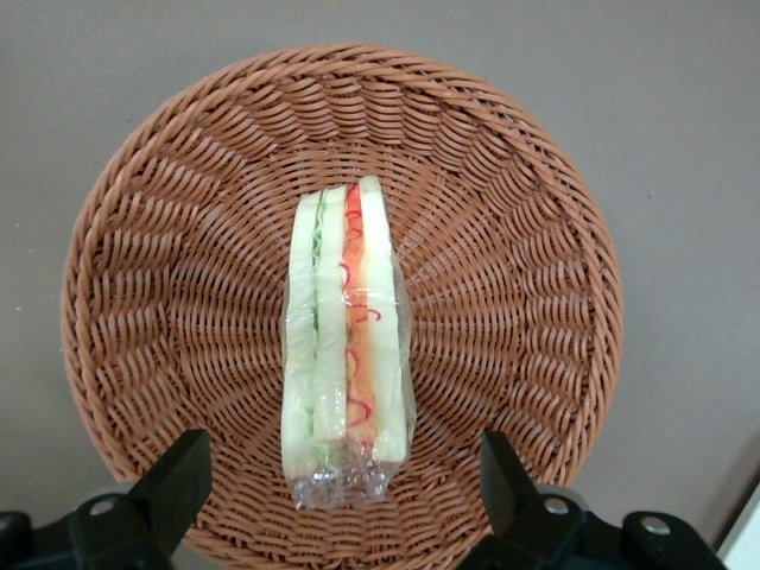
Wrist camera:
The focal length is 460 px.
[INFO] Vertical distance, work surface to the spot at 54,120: 0.0 cm
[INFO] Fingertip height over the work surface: 13.6 cm
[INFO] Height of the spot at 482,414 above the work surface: 1.5 cm
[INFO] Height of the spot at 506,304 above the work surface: 1.5 cm
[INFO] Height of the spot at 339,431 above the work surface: 12.8 cm
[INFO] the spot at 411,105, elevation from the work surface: 4.5 cm
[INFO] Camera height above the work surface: 29.0 cm
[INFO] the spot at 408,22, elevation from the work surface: 0.0 cm
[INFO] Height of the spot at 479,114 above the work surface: 6.1 cm
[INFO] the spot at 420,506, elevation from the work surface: 3.0 cm
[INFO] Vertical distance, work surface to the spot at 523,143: 6.2 cm
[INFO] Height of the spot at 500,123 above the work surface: 6.0 cm
